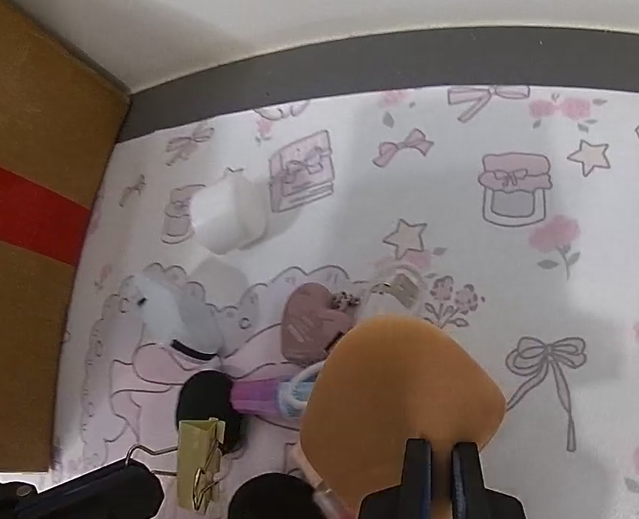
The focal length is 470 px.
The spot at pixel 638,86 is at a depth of 18cm.
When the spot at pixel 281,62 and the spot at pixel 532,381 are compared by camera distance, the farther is the spot at pixel 281,62.
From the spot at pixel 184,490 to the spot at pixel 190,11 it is 27cm.
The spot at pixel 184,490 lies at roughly 15cm from the camera.
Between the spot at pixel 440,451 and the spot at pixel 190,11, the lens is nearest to the spot at pixel 440,451.
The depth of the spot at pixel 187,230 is 27cm.
